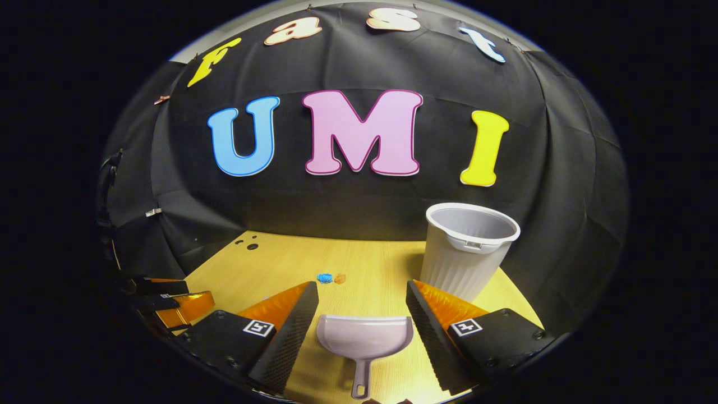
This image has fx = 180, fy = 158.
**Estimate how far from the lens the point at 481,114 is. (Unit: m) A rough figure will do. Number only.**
0.43

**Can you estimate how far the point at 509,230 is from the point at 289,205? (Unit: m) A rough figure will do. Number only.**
0.69

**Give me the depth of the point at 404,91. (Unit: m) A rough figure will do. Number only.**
0.43

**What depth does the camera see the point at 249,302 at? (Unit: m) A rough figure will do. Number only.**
0.34

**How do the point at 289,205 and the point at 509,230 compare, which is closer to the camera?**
point at 509,230

